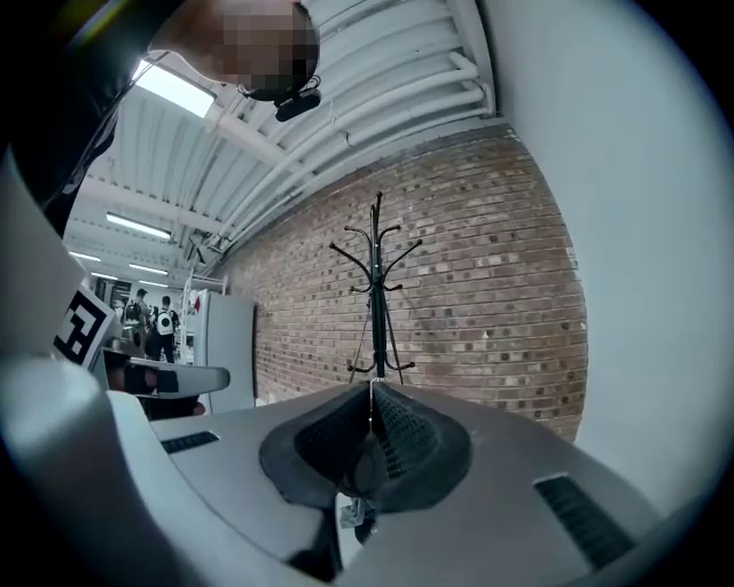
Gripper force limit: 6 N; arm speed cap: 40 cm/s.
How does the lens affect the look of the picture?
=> It gives a wide fisheye view with curved lines and dark corners.
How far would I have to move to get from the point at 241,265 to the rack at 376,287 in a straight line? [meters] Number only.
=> 2.58
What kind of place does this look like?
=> It is an indoor room with a brick wall and a white ceiling with exposed pipes.
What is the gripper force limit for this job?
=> The gripper force limit is 6 N.
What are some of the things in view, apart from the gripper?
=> Coat stand, ceiling pipes, strip lights, people, black-and-white marker
